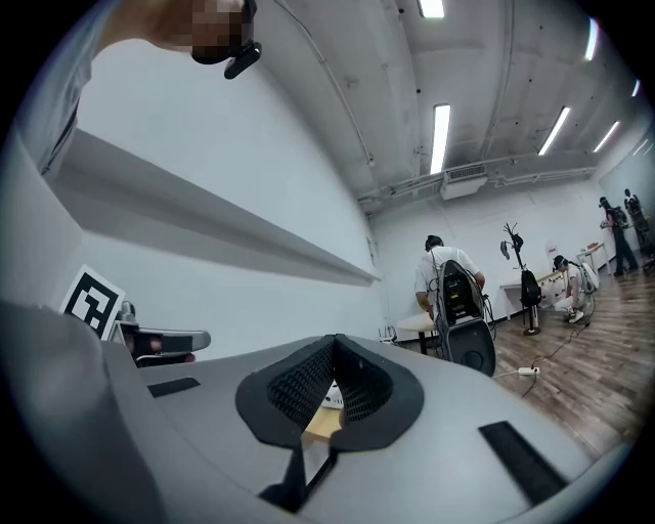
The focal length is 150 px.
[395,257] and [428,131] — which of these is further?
[395,257]

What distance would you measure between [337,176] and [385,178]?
4.128 ft

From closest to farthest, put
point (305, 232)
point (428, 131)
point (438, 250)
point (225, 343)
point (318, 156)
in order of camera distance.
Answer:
point (225, 343) → point (305, 232) → point (438, 250) → point (318, 156) → point (428, 131)

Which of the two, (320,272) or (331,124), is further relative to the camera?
(331,124)

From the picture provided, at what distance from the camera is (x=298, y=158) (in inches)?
37.14

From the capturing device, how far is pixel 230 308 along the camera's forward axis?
1.625 ft

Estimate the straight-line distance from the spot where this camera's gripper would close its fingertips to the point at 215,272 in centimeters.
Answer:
54.8

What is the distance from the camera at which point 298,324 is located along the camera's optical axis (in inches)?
32.03

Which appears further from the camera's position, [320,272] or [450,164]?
[450,164]

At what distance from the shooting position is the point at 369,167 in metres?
2.233

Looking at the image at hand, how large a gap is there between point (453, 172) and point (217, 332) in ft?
12.209

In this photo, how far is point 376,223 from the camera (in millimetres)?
3609

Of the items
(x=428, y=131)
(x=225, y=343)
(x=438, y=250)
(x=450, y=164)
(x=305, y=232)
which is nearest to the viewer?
(x=225, y=343)

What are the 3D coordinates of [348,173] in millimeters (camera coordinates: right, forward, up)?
(265, 2286, 1383)

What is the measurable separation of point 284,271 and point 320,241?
0.295 metres

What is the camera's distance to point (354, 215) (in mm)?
2232

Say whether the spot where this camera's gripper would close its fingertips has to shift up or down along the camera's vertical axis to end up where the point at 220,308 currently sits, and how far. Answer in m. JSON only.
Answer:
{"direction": "down", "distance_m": 0.117}

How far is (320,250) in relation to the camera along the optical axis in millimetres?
961

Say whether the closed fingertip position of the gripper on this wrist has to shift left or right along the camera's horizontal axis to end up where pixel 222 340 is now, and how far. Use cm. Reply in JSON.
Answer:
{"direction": "left", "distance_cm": 36.6}

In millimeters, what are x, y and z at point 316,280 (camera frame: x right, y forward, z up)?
(-110, 1110, -154)

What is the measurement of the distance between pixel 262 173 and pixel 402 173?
2794 millimetres

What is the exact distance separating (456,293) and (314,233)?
1.049 meters

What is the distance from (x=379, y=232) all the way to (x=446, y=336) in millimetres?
2958

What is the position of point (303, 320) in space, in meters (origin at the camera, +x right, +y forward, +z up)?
(-0.166, 0.860, -0.357)

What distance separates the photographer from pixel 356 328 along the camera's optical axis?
5.276 ft

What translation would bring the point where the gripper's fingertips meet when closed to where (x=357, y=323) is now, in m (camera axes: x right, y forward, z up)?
(0.301, 1.571, -0.680)

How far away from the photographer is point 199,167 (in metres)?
0.321
